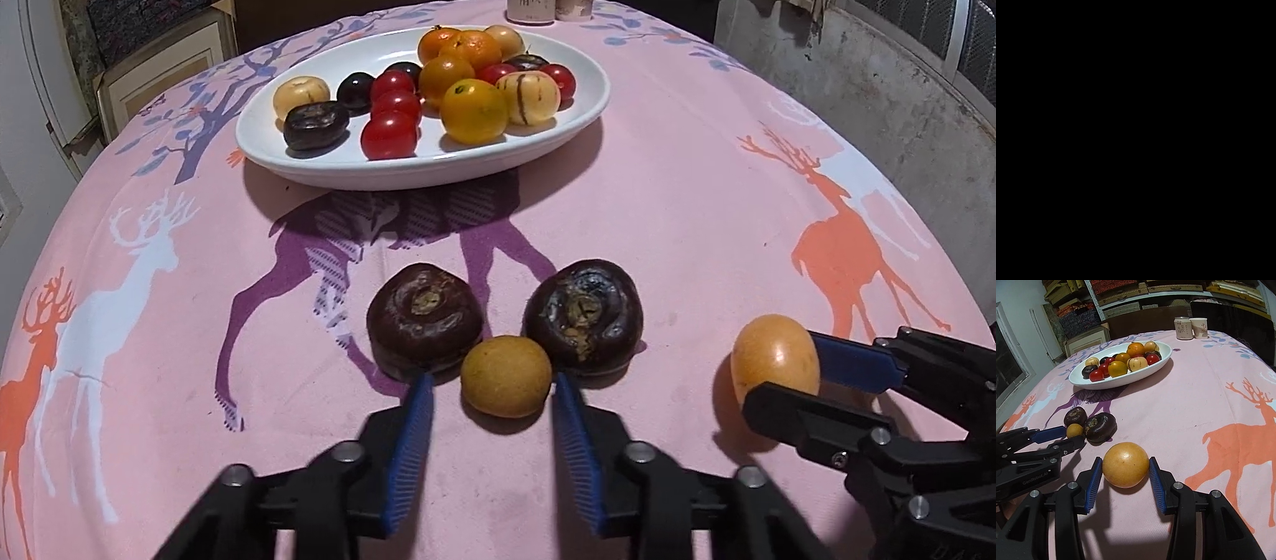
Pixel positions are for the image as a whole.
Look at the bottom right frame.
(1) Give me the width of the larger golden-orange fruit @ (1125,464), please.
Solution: 4.3 centimeters or so.
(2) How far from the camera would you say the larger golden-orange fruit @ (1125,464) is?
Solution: It's 10.6 centimeters away.
